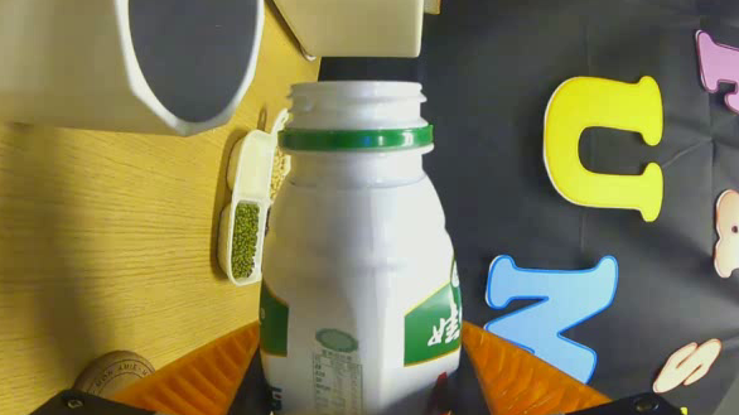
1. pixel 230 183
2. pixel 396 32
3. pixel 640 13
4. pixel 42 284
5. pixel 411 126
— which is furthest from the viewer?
pixel 640 13

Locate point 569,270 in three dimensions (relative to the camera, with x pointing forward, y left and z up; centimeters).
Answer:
(74.5, -39.3, -15.2)

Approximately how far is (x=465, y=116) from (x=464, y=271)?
33.1 cm

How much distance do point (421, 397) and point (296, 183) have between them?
0.08 meters

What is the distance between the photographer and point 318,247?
3.77 inches

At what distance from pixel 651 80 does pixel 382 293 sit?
89.6 centimetres

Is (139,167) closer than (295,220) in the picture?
No

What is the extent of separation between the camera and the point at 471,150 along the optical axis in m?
0.73

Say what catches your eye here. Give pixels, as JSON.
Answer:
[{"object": "cup", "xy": [105, 23]}]

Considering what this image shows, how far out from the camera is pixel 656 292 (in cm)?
73.5

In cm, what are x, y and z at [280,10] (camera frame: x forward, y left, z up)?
(37.1, 9.2, 22.9)

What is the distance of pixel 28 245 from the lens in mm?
141

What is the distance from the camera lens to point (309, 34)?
42.6 cm

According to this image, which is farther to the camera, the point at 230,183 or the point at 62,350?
the point at 230,183

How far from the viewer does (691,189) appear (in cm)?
71.0

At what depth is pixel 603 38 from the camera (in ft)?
2.24

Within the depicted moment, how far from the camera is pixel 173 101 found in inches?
4.29

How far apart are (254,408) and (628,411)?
0.10 meters
